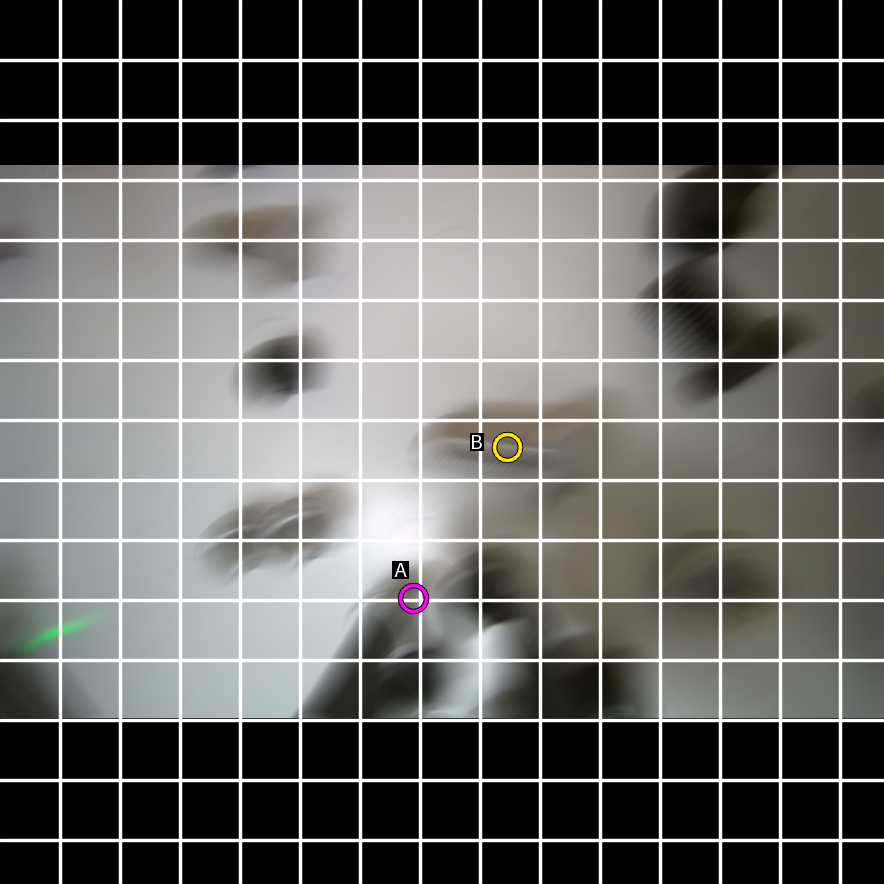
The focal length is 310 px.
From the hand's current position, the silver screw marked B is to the right.
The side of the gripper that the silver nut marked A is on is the left.
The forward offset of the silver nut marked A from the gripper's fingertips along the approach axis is 1.7 centimetres.
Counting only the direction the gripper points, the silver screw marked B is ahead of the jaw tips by 2.1 centimetres.
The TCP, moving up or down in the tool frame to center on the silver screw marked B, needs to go 4.1 centimetres up.
